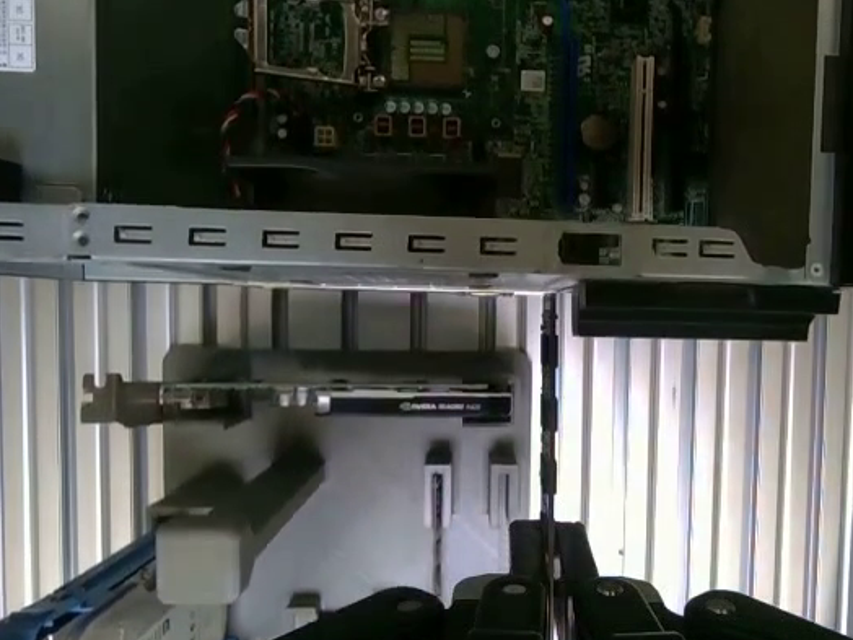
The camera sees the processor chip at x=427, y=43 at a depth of 34.7 centimetres.
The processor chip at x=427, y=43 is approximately 3.9 centimetres in width.
